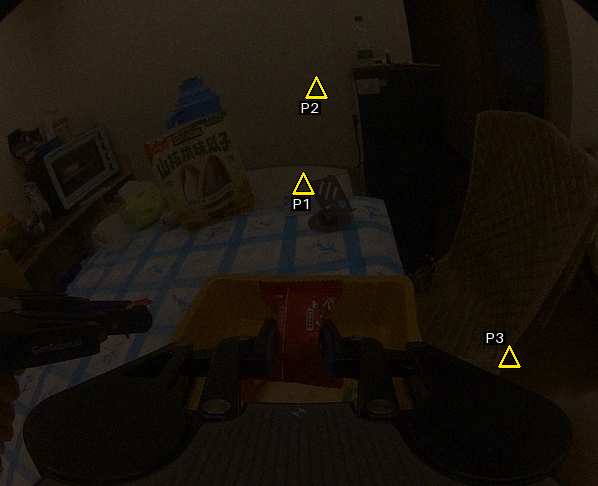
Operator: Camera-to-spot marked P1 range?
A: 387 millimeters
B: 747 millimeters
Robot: B: 747 millimeters
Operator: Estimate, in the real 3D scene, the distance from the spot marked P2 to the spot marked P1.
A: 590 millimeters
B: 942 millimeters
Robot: A: 590 millimeters
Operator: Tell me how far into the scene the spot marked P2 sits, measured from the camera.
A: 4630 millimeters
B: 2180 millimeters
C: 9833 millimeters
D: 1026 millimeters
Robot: D: 1026 millimeters
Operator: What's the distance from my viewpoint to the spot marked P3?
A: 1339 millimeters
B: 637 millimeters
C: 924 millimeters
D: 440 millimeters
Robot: C: 924 millimeters
